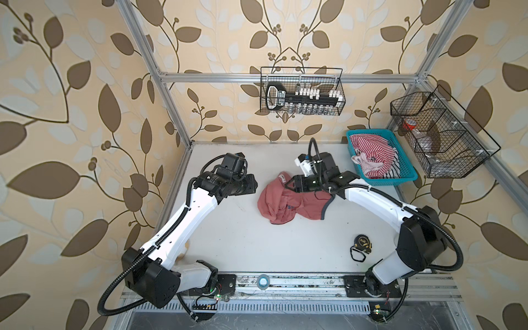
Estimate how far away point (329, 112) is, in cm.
90.4
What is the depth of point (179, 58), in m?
0.889
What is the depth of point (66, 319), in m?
0.549
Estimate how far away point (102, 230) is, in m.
0.661
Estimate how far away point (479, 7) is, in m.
0.699
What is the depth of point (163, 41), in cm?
83.3
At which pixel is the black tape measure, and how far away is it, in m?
(356, 248), 0.835 m
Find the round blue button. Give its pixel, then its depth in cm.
(263, 281), 77.1 cm
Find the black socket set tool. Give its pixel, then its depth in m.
(302, 101), 0.855 m
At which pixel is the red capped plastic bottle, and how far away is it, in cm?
(429, 145), 80.3 cm
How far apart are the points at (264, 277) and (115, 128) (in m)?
0.760
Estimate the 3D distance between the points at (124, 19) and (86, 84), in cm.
33.1
